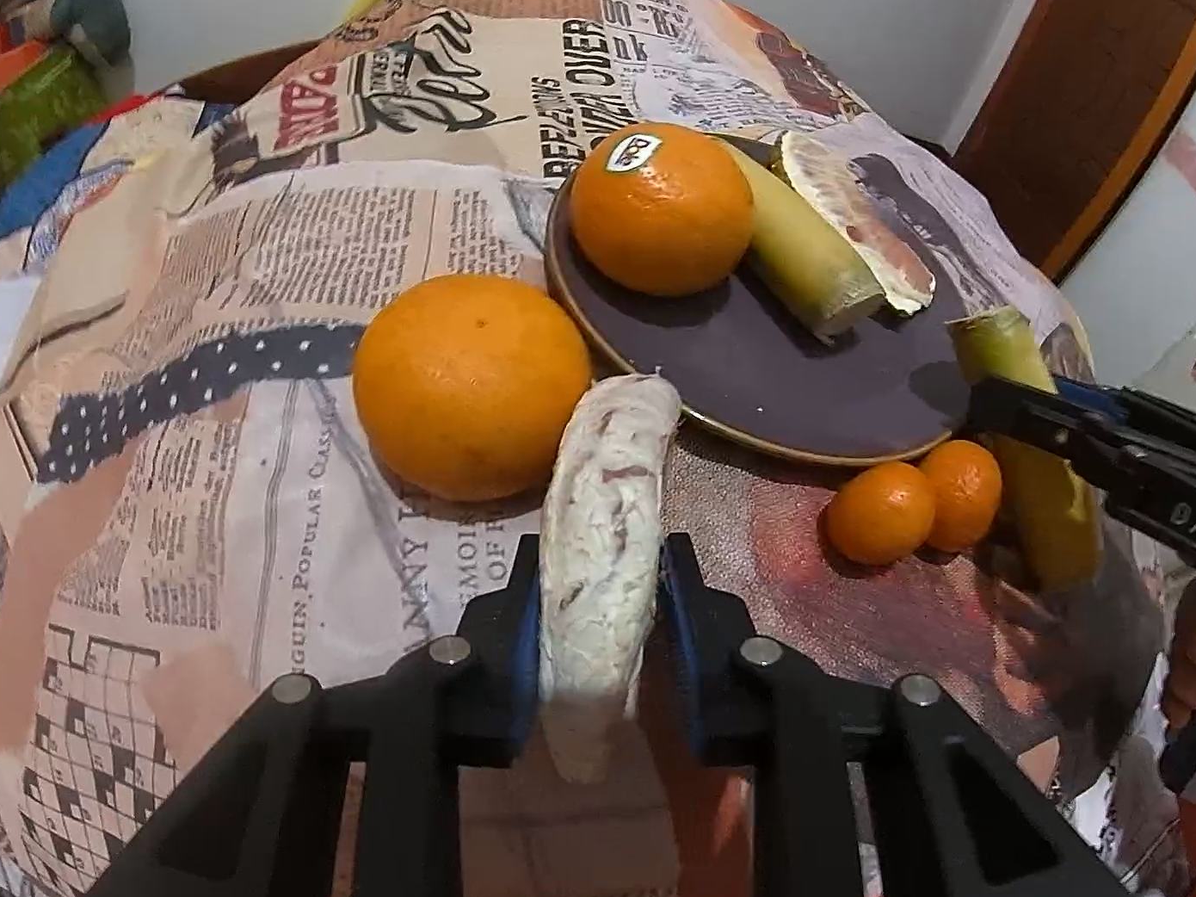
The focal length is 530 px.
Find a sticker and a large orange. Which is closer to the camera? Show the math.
Sticker: at (633, 151), depth ≈ 15.9 cm
Large orange: at (471, 372), depth ≈ 11.5 cm
Depths: 11.5 < 15.9
Closer: large orange
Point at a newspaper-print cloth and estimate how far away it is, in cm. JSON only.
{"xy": [179, 523], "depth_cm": 11.1}
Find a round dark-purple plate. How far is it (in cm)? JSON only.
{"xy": [882, 395], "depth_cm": 18.8}
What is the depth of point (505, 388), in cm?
11.7
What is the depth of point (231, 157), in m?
0.210
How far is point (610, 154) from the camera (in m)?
0.163
